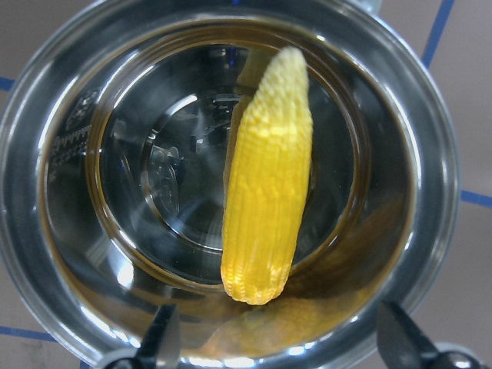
how far in front of the tool tip is the corn near (x=269, y=177), along the approach
=> ~1.7 in
in gripper frame, up/down to the corn near (x=269, y=177)?
=> Up 2.3 in
